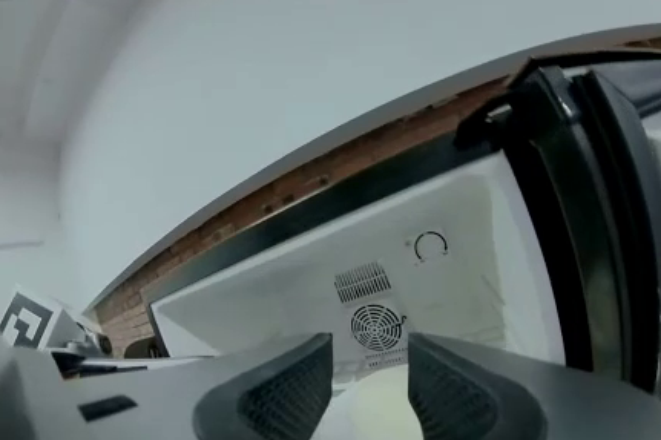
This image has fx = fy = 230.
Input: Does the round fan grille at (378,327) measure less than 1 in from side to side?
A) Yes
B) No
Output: B) No
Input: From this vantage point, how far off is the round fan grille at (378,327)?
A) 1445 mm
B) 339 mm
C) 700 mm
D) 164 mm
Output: B) 339 mm
